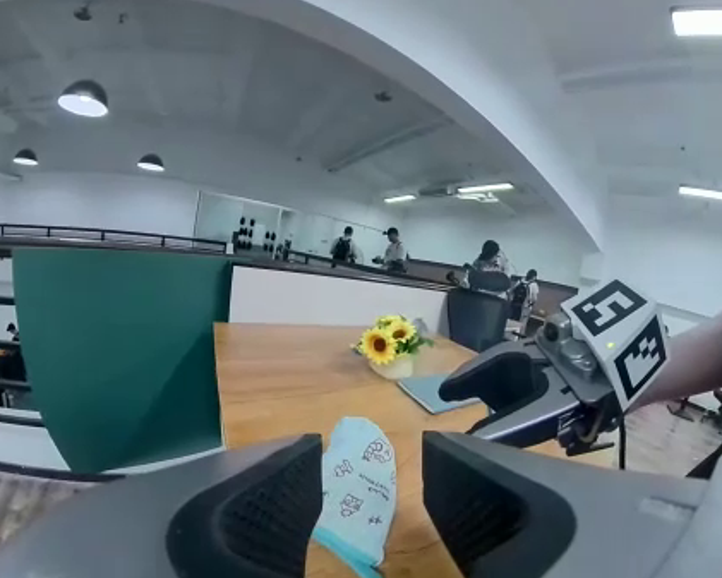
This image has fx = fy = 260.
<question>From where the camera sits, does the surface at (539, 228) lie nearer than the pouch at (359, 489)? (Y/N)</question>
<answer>N</answer>
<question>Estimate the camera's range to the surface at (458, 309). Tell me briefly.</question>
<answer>The depth is 142 centimetres.</answer>
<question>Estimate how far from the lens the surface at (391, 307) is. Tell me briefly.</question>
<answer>Around 124 centimetres.</answer>
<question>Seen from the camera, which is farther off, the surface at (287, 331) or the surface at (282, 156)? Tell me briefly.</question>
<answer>Looks like the surface at (282, 156).</answer>
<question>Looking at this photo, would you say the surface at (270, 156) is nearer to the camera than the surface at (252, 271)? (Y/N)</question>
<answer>N</answer>
